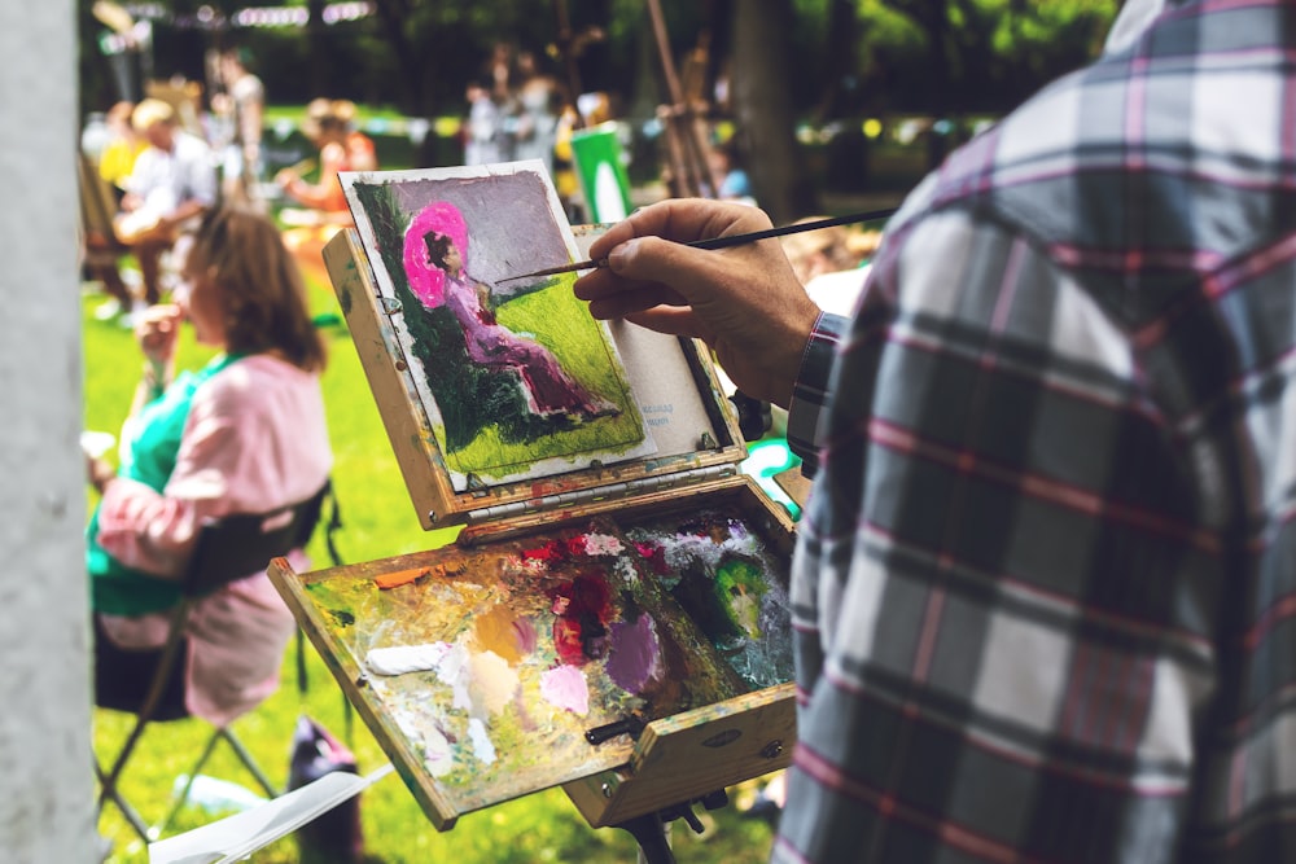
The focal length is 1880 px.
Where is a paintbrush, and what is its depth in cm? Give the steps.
Position in the image: (726, 242)
Endpoints: (497, 281), (893, 211)
Span in pixels = sqrt((893 - 497)**2 + (281 - 211)**2) = 402 px
True span ~ 23.8 cm
Depth = focal length * true span / span in pixels = 1880 * 23.8 / 402 = 111.3 cm
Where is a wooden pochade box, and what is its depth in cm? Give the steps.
Position in the image: (565, 597)
Endpoints: (327, 261), (762, 773)
Span in pixels = sqrt((762 - 327)**2 + (773 - 261)**2) = 672 px
True span ~ 41.4 cm
Depth = focal length * true span / span in pixels = 1880 * 41.4 / 672 = 115.8 cm
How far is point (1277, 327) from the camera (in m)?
0.742
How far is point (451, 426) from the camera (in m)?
1.179
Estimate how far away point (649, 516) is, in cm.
125.9
